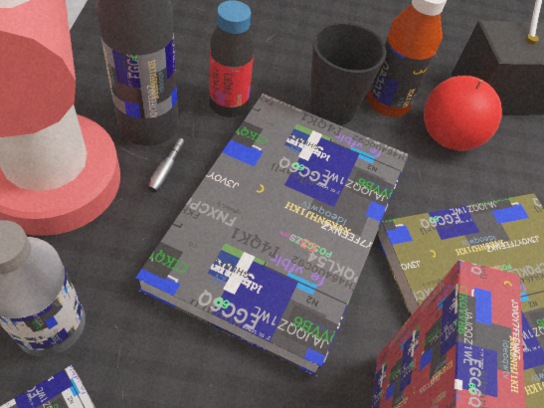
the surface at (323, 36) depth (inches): 21.2
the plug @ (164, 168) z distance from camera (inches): 20.0
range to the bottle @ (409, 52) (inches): 20.5
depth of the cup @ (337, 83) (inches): 20.4
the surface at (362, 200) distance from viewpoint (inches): 19.5
